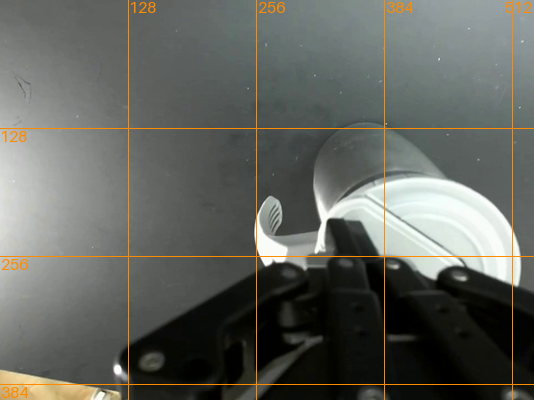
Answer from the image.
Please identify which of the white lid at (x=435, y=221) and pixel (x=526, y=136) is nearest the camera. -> the white lid at (x=435, y=221)
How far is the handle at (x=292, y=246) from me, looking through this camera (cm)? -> 19.8 cm
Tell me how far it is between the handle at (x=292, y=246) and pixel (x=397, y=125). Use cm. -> 24.1 cm
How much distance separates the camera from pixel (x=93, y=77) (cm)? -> 41.5 cm
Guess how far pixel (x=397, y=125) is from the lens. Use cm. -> 38.9 cm
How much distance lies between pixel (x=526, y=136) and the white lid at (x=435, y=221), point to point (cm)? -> 28.0 cm
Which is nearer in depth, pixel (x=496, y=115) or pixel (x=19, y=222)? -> pixel (x=496, y=115)
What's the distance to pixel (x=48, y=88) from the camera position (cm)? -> 42.5 cm
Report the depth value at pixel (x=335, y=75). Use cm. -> 38.4 cm
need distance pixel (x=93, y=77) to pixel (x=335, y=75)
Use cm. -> 24.2 cm
